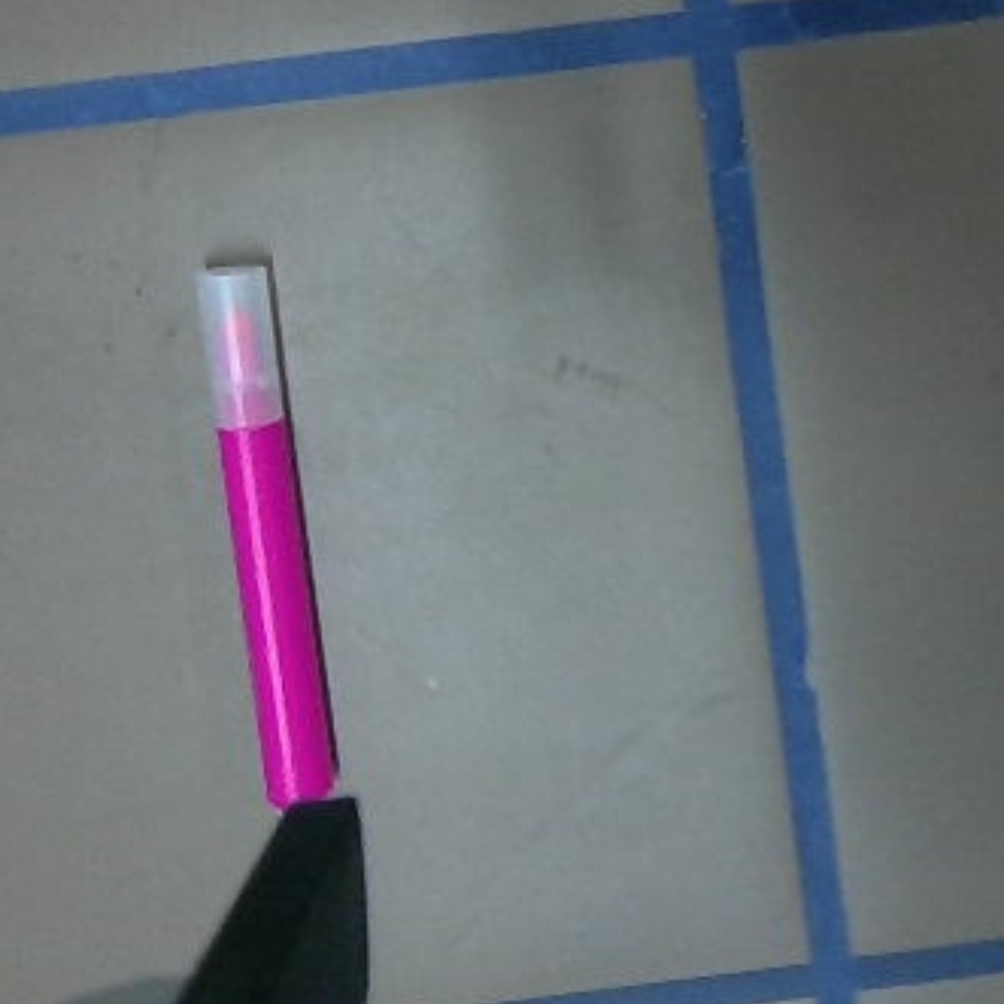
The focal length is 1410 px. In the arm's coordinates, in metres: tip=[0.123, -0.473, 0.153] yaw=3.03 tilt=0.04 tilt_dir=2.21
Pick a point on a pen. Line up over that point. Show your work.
Pen: at (232, 295)
Going straight down, the gripper lands at: (710, 451)
Error right in the picture ≈ -0.109 m
Error up in the picture ≈ 0.041 m
Picture right, in the arm's axes = (cos(yaw), sin(yaw)) = (cos(3.03), sin(3.03)) = (-0.994, 0.111)
Picture up, in the arm's axes = (-sin(yaw), cos(yaw)) = (-0.111, -0.994)
Move = error right * picture right + error up * picture up = -0.109 * (-0.994, 0.111) + 0.041 * (-0.111, -0.994) = (0.104, -0.053) m
New position = tip + move = (0.123, -0.473) + (0.104, -0.053) = (0.227, -0.526) m
Distance to move = sqrt(0.104^2 + (-0.053)^2) = 0.117 m
Lined up before the move (within 0.02 m)? 0.117 >= 0.02, so no
